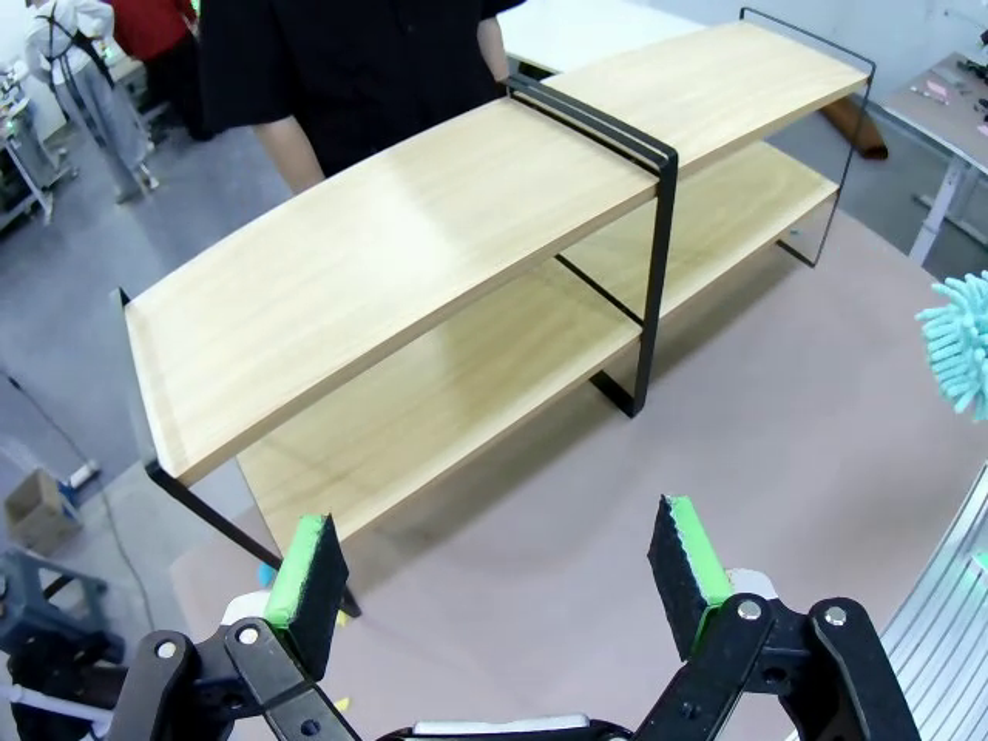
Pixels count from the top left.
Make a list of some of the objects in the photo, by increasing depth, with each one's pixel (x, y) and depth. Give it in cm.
- gray desk: [806, 423]; 62.5 cm
- white table: [554, 36]; 137.0 cm
- brown cardboard box: [39, 517]; 153.0 cm

